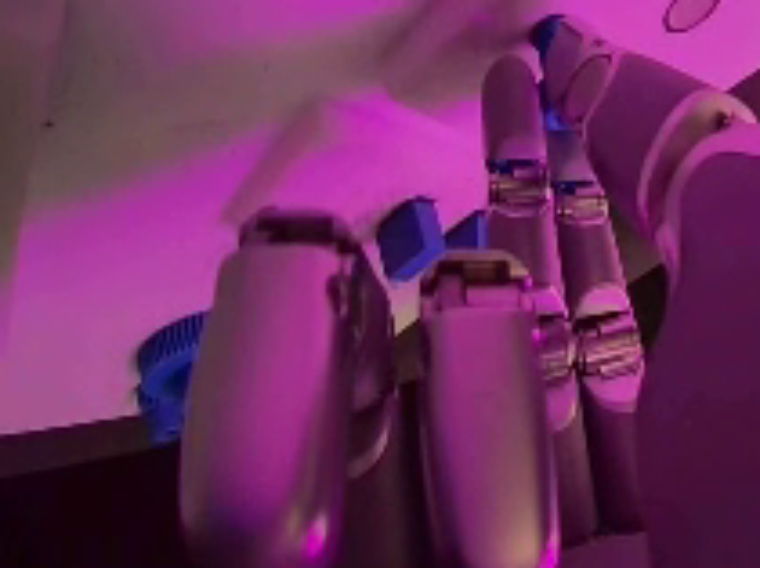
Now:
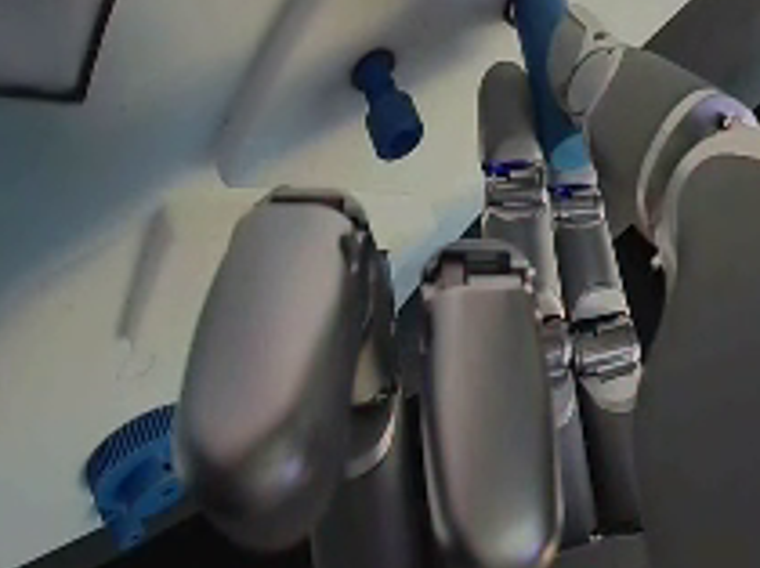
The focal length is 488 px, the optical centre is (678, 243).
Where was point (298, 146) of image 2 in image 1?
[462, 87]
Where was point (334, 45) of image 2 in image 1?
[527, 1]
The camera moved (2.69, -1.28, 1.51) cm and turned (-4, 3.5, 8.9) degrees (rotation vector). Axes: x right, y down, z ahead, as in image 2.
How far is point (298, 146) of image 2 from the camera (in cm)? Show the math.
In image 1: (462, 87)
Lens distortion: too large to triangulate
Estimated depth ≈ 10.6 cm
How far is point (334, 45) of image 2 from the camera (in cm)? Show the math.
In image 1: (527, 1)
Lens distortion: too large to triangulate
Estimated depth ≈ 9.3 cm
